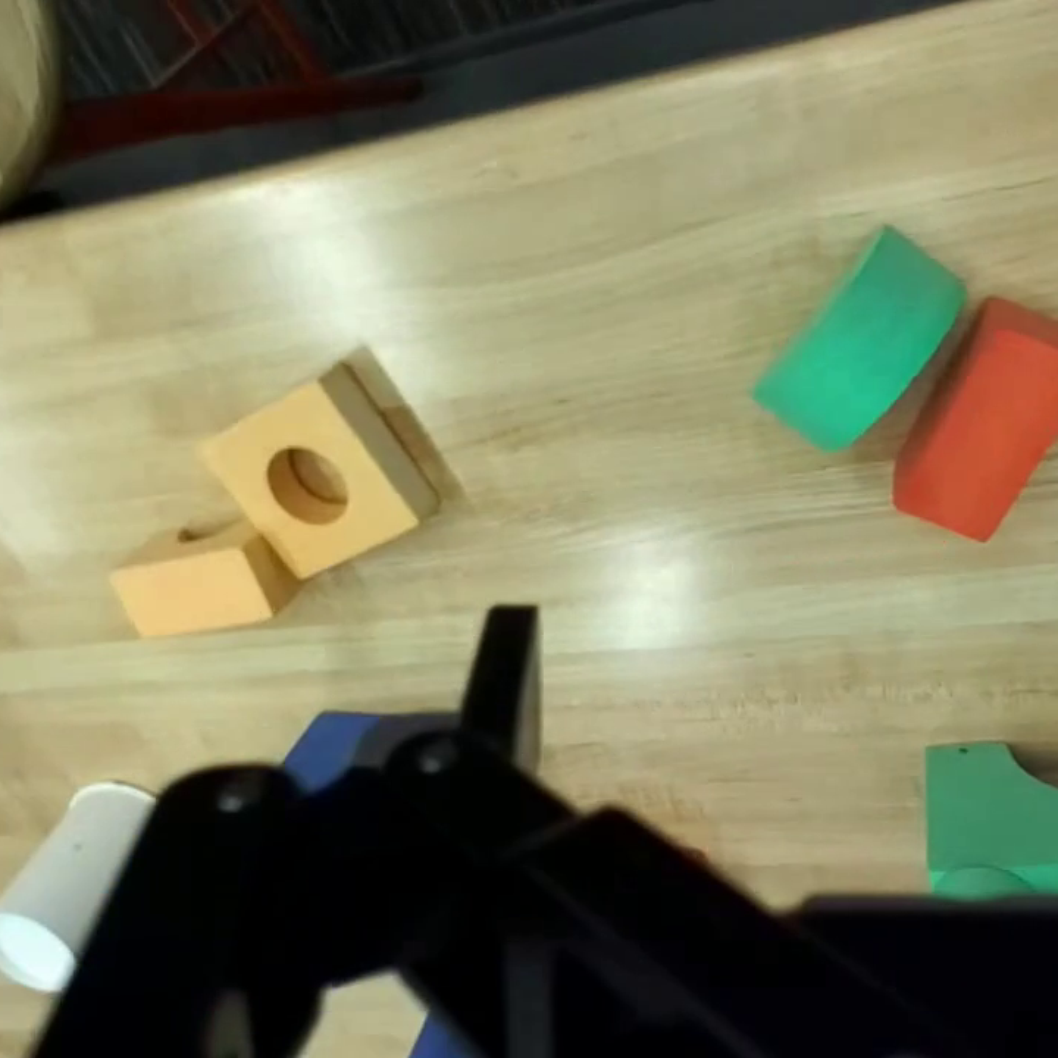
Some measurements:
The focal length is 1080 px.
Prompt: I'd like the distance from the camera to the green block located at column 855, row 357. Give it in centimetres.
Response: 37 centimetres

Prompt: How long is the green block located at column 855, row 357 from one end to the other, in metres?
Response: 0.08 metres

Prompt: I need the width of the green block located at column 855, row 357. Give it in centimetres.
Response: 4 centimetres

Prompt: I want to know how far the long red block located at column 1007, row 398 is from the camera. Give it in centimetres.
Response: 36 centimetres

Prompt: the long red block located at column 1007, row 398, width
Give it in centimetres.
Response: 4 centimetres

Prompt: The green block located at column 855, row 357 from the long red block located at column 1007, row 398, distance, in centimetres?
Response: 5 centimetres

